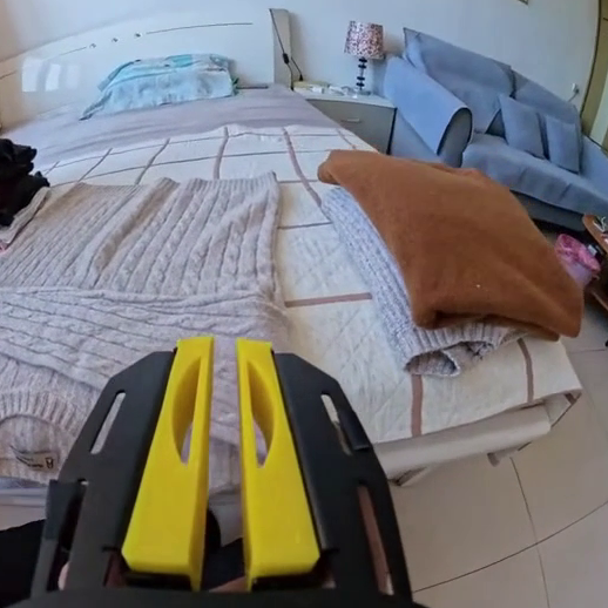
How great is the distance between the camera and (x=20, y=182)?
0.539 meters

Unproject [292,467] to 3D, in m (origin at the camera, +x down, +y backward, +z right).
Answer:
(0.038, -0.071, -0.002)

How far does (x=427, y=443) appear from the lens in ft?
1.298

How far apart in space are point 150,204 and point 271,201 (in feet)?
0.704

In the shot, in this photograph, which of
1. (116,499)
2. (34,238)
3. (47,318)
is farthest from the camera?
(34,238)

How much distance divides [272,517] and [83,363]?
0.336 m

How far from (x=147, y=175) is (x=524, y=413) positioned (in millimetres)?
903

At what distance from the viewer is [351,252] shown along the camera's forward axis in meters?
0.463

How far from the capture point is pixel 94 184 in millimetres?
683

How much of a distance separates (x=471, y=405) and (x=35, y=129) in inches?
86.62

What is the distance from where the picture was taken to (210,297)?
1.139 ft

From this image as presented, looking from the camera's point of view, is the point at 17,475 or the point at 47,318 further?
the point at 47,318

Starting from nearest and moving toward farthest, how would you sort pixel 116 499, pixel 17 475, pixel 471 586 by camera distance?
pixel 116 499 → pixel 17 475 → pixel 471 586

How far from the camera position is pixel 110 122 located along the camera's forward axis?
1.220 metres

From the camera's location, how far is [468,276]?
31.8cm

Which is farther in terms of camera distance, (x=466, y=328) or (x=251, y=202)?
(x=251, y=202)

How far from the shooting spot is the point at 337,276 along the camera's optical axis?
0.457m

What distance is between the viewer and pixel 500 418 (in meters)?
0.444

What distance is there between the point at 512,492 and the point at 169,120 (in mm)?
1793

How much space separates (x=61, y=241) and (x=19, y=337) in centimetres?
23.0

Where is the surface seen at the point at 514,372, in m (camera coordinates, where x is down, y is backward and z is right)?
(0.073, -0.395, 0.284)

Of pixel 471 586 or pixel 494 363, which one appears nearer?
pixel 494 363

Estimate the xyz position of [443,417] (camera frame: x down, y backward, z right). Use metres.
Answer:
(0.123, -0.363, 0.169)
